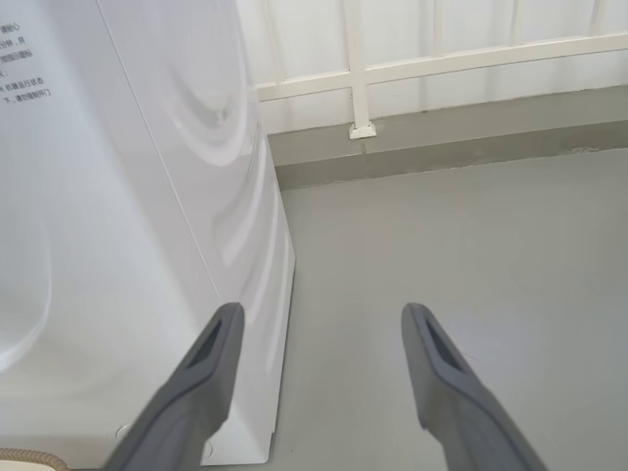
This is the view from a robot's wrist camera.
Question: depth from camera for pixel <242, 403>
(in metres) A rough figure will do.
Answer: 0.37

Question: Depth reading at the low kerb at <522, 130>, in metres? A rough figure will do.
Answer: 0.95

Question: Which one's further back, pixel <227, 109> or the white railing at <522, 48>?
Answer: white railing at <522, 48>

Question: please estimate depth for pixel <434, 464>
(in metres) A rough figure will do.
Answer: 0.42

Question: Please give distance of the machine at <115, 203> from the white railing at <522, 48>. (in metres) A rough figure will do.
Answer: 0.97

